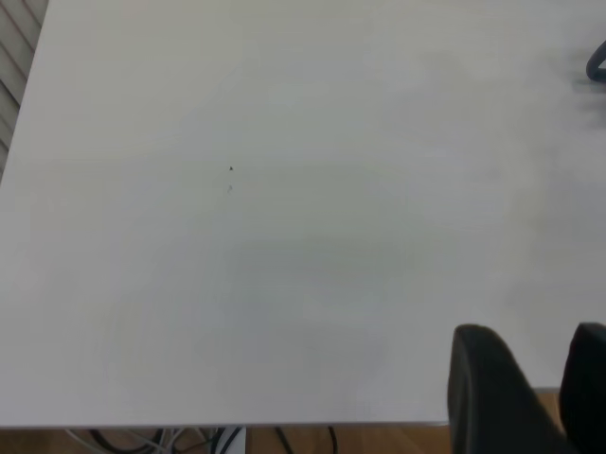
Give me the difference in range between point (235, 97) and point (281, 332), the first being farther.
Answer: Approx. 10.9 cm
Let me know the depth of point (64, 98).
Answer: Approx. 58.0 cm
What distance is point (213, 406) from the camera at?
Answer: Approx. 44.4 cm
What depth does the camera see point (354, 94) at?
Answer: Approx. 57.8 cm
